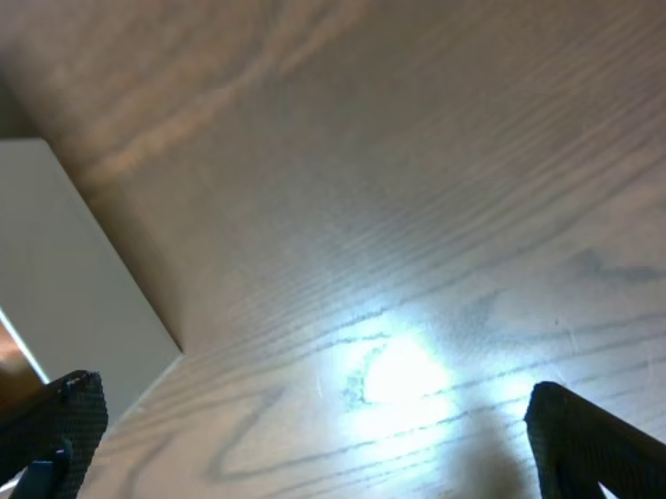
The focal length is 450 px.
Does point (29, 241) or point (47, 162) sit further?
point (47, 162)

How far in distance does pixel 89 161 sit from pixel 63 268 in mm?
83

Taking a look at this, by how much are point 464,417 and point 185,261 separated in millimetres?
220

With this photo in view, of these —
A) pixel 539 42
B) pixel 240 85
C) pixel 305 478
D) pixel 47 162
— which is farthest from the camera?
pixel 305 478

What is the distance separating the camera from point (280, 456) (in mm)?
343

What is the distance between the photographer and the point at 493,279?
281mm

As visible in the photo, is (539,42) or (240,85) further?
(240,85)

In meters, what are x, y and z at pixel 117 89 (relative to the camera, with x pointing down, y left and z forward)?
(-0.105, 0.141, 0.286)

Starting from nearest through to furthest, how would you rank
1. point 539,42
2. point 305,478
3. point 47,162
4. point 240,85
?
point 539,42
point 240,85
point 47,162
point 305,478

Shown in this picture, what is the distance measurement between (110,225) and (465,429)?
28.6 cm

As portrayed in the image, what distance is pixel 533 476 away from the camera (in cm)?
31.2

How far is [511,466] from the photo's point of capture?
0.313 m

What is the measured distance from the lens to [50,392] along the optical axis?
79mm

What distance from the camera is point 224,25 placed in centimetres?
26.5

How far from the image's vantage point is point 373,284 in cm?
29.4

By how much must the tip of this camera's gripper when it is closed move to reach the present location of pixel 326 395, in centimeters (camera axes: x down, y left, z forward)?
(7.0, 0.0, 22.7)

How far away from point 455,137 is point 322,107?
80 mm

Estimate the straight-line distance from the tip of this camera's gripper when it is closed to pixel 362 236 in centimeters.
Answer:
19.8

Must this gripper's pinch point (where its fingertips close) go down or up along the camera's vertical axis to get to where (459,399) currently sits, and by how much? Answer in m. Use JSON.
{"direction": "down", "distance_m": 0.066}

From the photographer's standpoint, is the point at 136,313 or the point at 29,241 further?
the point at 136,313

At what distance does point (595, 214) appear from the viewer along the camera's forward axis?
0.858 ft

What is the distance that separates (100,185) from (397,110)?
208 mm

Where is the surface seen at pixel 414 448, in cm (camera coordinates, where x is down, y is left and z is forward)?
(14.1, -5.7, 32.2)

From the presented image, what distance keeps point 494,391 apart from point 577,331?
2.52 inches

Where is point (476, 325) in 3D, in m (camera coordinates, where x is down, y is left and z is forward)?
(0.048, -0.091, 0.290)

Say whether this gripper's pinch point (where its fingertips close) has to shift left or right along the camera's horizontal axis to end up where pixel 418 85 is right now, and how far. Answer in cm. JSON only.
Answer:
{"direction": "right", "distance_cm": 5.3}

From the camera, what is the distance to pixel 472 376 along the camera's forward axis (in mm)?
300
